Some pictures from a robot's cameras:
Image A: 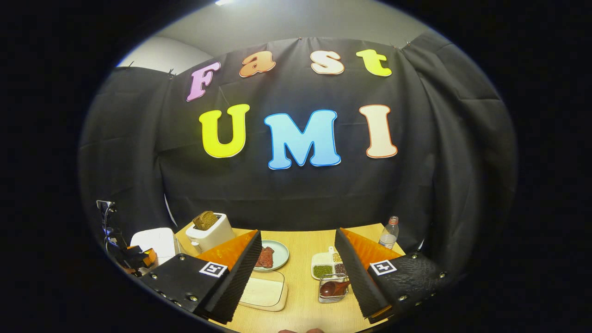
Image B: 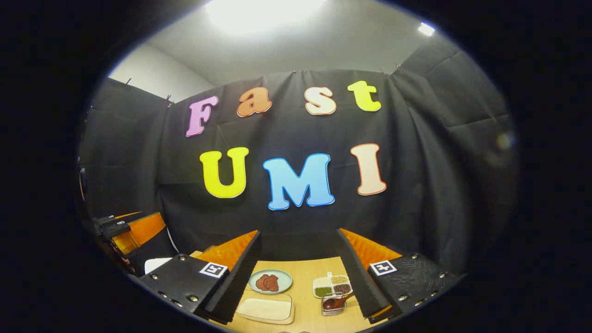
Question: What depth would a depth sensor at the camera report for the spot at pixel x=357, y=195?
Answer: 719 mm

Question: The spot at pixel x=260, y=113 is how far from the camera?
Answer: 810 mm

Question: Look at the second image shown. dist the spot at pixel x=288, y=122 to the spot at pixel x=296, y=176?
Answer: 354 mm

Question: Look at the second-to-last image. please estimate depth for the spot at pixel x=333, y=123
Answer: 651 mm

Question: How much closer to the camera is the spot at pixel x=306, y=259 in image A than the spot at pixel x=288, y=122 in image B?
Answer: 335 mm

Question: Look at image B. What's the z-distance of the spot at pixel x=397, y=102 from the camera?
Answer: 797 mm

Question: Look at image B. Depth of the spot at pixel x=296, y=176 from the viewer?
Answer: 740 mm

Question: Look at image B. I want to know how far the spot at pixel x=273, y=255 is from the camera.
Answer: 693 mm

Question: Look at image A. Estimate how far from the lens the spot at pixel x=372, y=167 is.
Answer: 654 mm

